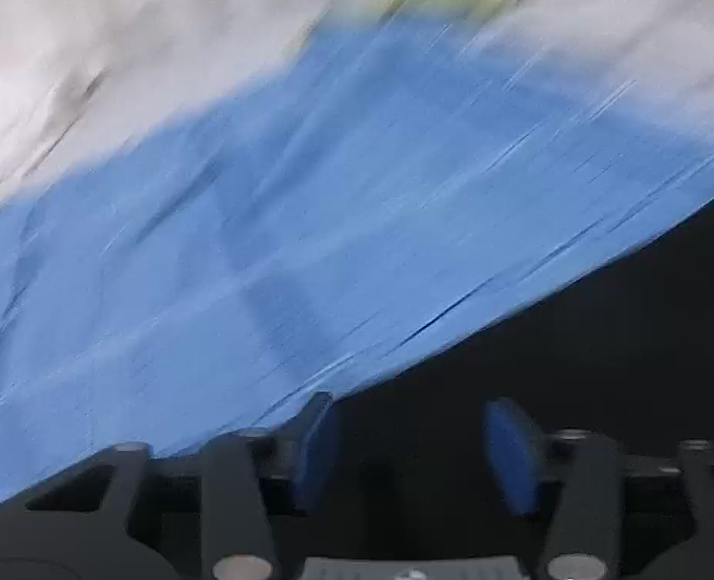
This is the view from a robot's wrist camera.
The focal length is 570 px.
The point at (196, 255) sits 372 millimeters from the camera.
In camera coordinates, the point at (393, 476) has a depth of 166 millimeters.
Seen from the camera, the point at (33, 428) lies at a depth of 277 millimeters.
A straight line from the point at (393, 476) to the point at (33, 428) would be 222 millimeters long.
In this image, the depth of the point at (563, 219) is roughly 258 millimeters.
